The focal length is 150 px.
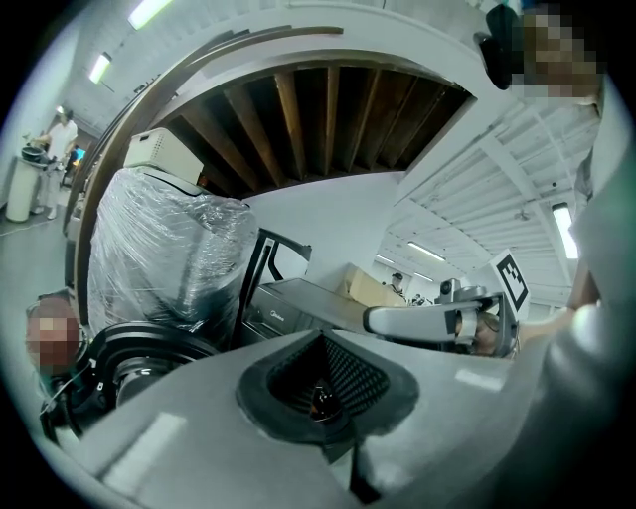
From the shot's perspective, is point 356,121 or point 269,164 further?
point 269,164

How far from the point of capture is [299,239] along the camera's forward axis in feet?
5.228

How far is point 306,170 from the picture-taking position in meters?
1.502

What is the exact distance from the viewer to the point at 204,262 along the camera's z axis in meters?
0.388

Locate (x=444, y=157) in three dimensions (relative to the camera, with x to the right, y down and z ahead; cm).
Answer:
(117.4, -93.0, 100.3)

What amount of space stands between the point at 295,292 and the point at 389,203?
5.351 feet

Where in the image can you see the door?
(130,363)

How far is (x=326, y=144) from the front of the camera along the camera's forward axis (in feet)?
3.496

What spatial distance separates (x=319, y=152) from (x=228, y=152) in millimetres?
767

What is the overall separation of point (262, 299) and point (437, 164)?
1854 mm

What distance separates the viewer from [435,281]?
14.750 ft

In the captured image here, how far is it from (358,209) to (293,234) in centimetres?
77.4

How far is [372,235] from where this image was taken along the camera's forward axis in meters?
1.654

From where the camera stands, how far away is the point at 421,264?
4.140 m

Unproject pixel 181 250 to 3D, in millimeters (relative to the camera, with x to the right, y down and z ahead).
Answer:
(-375, -19, 325)

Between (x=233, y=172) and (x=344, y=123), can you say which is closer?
(x=344, y=123)

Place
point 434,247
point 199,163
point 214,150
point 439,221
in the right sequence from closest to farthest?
point 199,163 < point 214,150 < point 439,221 < point 434,247

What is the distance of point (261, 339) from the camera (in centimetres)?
41.3
